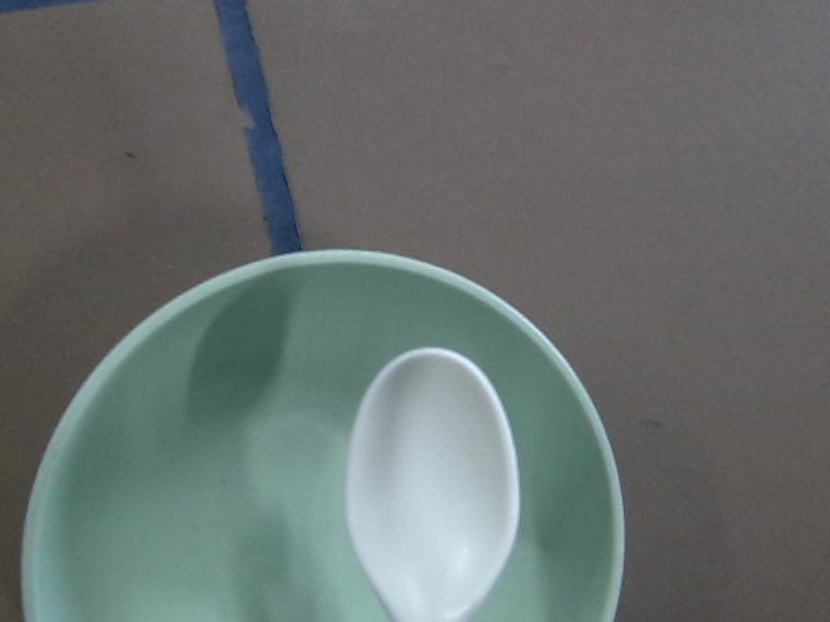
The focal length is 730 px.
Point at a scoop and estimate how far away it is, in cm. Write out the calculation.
Location: (430, 492)
Edge pixels: (350, 530), (515, 530)
Apparent size = 515 - 350 = 165 px
Real size ~ 3.3 cm
Distance = focal length * real size / apparent size = 730 * 3.3 / 165 = 14.6 cm
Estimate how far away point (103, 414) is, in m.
0.167
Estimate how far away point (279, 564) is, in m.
0.206
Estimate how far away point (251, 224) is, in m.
0.214
